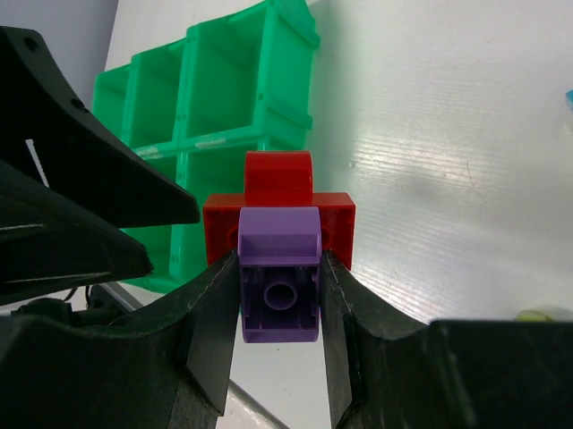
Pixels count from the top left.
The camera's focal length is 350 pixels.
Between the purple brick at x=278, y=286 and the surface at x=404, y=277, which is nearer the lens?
The purple brick at x=278, y=286.
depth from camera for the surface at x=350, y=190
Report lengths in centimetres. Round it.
Approx. 34 centimetres.
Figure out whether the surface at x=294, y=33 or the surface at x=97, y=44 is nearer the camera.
The surface at x=294, y=33.
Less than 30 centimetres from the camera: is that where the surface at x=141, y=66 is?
No.
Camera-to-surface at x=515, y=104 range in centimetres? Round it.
Approx. 26 centimetres.
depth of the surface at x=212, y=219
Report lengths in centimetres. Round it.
Approx. 15 centimetres.
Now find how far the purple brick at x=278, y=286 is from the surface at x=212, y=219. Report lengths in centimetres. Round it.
Approx. 4 centimetres.
